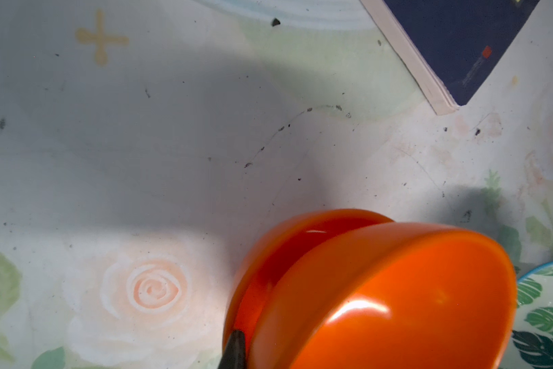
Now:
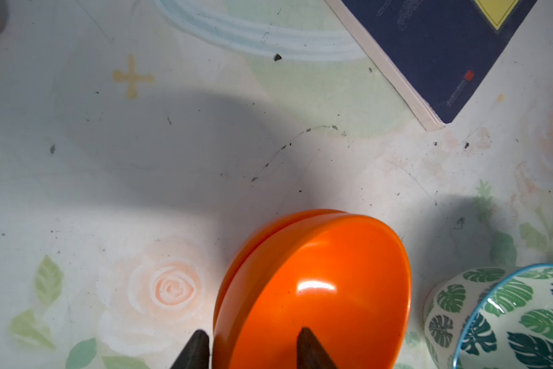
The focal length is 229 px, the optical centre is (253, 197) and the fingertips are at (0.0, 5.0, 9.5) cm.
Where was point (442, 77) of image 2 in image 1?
[458, 53]
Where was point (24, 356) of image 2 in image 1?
out of view
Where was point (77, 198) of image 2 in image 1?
[35, 184]
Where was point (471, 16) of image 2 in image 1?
out of view
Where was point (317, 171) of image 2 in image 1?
[318, 158]
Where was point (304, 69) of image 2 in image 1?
[305, 38]
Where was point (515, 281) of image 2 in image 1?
[526, 278]
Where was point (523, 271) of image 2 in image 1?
[539, 268]
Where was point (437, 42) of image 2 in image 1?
[454, 12]
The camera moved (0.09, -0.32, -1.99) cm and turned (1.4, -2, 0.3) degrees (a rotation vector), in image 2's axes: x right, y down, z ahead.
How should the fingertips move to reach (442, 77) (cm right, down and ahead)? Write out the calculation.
Same point in image 1: (458, 53)
Lens distortion: small
With the camera's turn undone = (458, 53) rotated by (-1.4, 2, -0.3) degrees = (469, 55)
Disparity in x = 469 - 442 = 27 px
Pixels from centre = 469 - 253 = 216 px
Depth = (focal length · move right - pixels from centre · move ahead) / disparity = (229 · 0.09 - 216 · (-1.99)) / 27 = (20.61 - (-429.84)) / 27 = 450.45 / 27 = 16.7 cm
Right of the camera ≈ 13.8 cm
Down from the camera ≈ -8.2 cm
Offset = (right, down, depth) - fingertips = (13.8, -8.2, 16.7) - (0.0, 5.0, 9.5) = (13.8, -13.2, 7.2) cm
If I closed now, would that point be between the fingertips? no
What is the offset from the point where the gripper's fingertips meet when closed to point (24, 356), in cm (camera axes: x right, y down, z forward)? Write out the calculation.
Same point in image 1: out of view, so can't triangulate
Depth ≈ 15.2 cm
Right of the camera ≈ -15.3 cm
Down from the camera ≈ 9.9 cm
Offset = (right, down, depth) - fingertips = (-15.3, 9.9, 15.2) - (0.0, 5.0, 9.5) = (-15.3, 4.9, 5.7) cm
If I closed now, would that point be between the fingertips? no
